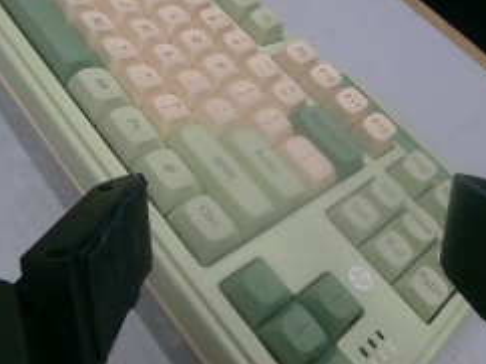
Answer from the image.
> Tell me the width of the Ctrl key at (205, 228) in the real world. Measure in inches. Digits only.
0.6
